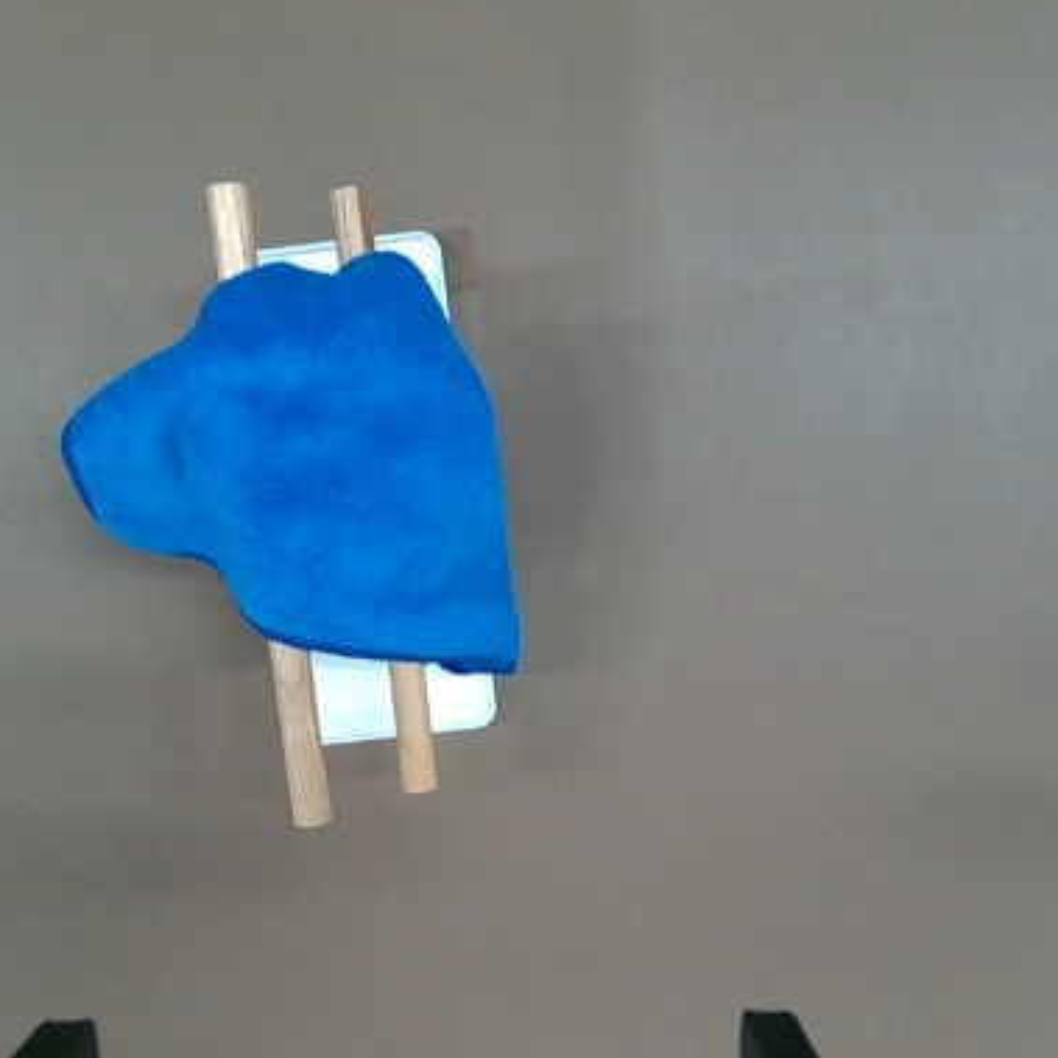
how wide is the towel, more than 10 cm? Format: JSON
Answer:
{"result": true}
